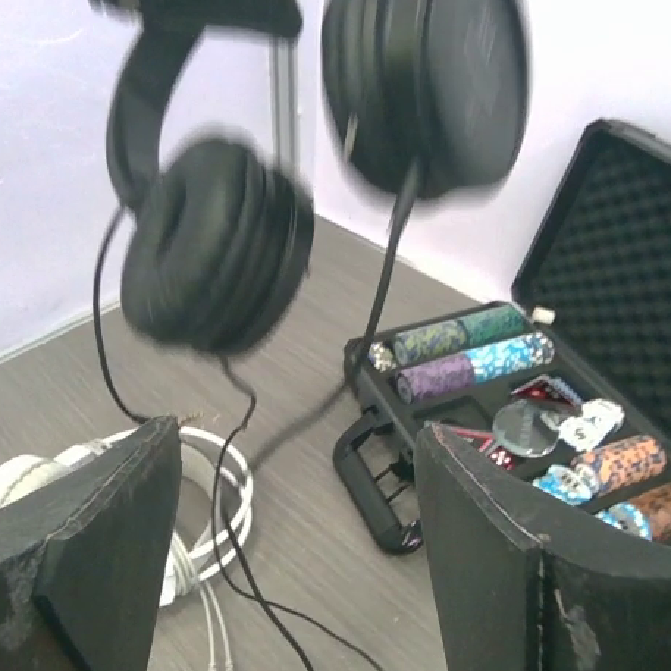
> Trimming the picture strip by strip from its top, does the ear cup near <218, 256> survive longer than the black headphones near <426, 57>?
Yes
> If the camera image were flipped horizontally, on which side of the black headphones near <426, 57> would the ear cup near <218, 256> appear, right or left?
Right
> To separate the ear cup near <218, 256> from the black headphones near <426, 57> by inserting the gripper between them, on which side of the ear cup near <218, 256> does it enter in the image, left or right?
Right
